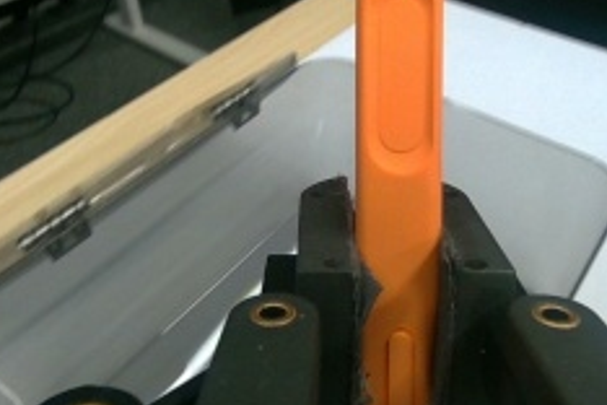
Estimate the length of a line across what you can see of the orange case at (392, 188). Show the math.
Physical span ≈ 1.3 cm
Endpoints: (356, 188), (441, 190)
Span in the image = √((441 - 356)² + (190 - 188)²) = 85 px
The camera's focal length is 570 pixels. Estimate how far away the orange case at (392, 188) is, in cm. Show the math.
Distance from the camera = focal length × physical span / span in the image = 570 × 1.3 / 85 = 8.7 cm
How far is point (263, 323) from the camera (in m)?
0.07
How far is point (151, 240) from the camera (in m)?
0.34
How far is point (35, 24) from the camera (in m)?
1.84
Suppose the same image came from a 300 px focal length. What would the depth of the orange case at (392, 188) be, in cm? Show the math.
Distance from the camera = focal length × physical span / span in the image = 300 × 1.3 / 85 = 4.6 cm
